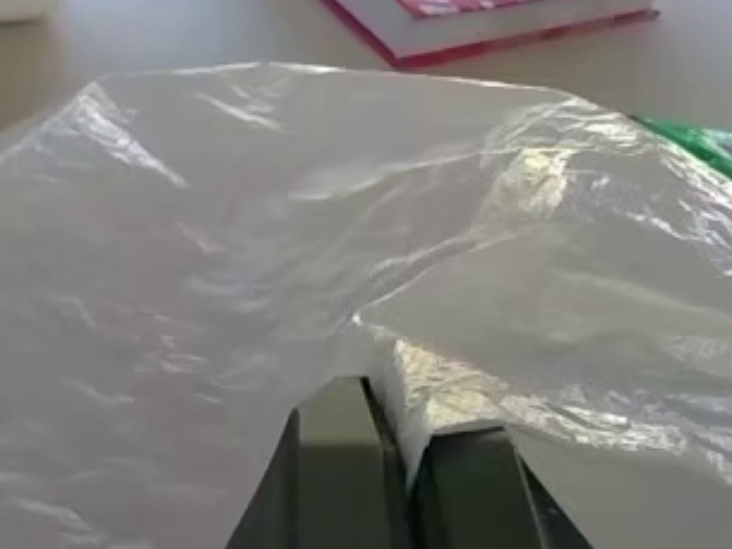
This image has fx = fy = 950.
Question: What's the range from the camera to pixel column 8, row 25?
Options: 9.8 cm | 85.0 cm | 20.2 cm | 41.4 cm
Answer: 41.4 cm

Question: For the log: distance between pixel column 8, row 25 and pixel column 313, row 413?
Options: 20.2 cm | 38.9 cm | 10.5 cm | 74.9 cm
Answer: 38.9 cm

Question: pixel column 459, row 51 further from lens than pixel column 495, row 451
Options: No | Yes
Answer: Yes

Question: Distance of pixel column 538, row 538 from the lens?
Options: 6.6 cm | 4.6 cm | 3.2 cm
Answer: 6.6 cm

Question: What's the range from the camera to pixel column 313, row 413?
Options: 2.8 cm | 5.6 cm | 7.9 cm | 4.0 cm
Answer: 7.9 cm

